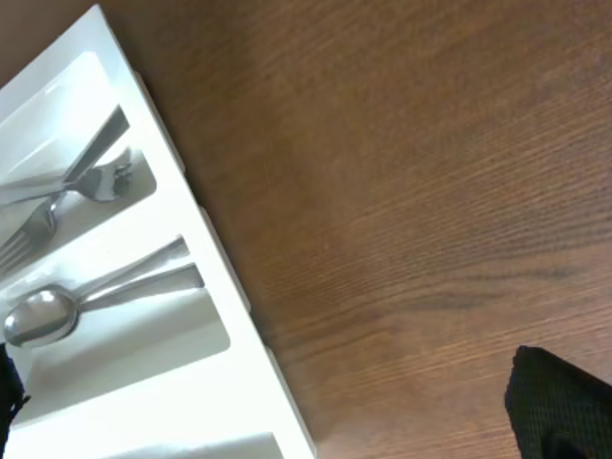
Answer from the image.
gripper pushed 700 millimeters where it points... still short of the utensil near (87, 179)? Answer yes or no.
no
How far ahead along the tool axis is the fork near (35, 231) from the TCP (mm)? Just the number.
289
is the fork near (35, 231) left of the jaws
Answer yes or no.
yes
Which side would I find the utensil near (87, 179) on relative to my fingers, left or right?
left
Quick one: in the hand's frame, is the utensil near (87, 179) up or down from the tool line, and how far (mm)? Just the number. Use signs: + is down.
87
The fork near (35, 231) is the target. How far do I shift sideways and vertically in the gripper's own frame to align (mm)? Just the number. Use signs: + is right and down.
-180, 139
